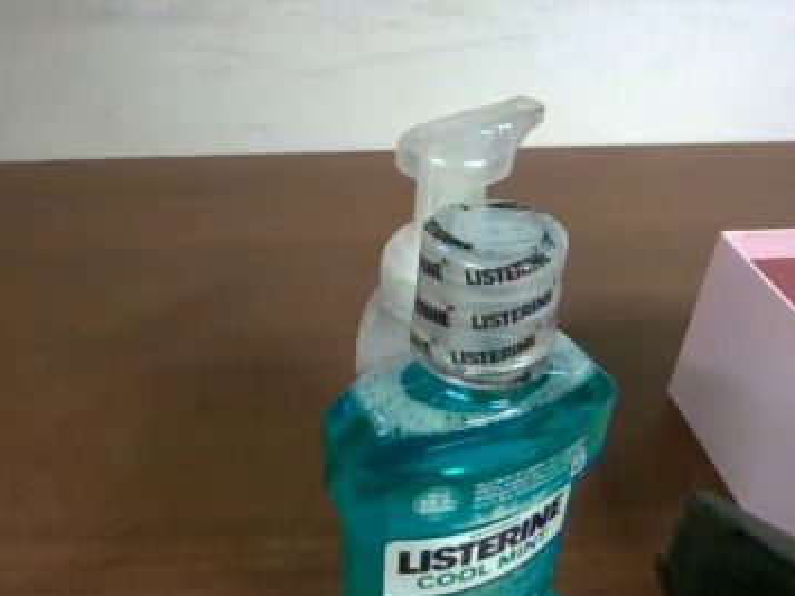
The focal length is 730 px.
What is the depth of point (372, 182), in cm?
57.3
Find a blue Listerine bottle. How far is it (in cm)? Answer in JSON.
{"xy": [466, 424], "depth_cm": 16.5}
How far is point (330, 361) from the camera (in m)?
0.390
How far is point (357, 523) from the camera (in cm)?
17.8
